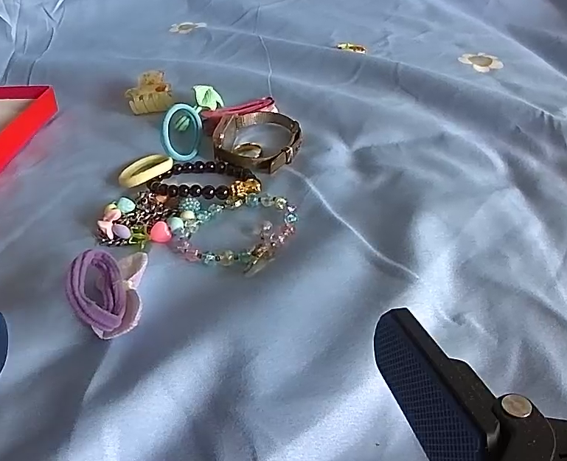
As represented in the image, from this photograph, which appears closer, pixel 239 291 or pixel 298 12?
pixel 239 291

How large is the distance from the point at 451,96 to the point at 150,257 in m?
0.249

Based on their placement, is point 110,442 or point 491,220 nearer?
point 110,442

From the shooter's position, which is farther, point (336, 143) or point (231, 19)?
point (231, 19)

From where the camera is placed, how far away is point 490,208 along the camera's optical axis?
240mm

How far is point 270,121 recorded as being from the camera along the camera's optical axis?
33.3 cm

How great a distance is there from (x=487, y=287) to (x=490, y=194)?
0.072m

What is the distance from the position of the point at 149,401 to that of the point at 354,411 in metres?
0.077

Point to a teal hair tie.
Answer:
(181, 132)

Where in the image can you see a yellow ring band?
(147, 170)

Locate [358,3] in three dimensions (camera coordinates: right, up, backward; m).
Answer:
(0.101, 0.268, -0.496)

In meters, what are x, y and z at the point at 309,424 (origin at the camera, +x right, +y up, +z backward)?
(0.012, -0.071, -0.156)

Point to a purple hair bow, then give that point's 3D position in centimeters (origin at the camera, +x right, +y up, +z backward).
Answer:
[105,290], at (-8.1, -3.0, -19.9)

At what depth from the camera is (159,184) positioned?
27.4 cm

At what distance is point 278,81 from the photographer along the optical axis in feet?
1.188

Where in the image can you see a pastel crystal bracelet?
(238,246)

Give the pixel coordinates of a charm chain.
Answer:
(138, 228)

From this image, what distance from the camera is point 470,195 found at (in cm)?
25.0

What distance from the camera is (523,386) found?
167mm

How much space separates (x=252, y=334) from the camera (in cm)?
18.4

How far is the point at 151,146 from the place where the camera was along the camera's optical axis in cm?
32.6

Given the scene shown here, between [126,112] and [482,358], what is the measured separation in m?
0.336

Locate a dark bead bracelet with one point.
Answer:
(205, 189)
